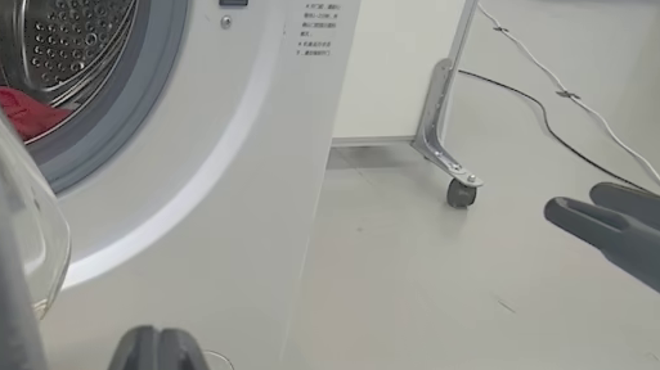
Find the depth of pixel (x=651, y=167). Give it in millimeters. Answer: 1601 mm
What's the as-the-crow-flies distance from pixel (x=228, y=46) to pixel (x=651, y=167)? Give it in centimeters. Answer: 138.1 cm
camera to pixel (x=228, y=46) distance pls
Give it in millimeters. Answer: 442 mm
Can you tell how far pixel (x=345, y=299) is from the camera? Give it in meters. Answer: 0.888 m
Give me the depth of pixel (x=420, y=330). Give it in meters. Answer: 0.868 m
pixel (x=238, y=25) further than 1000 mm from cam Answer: no
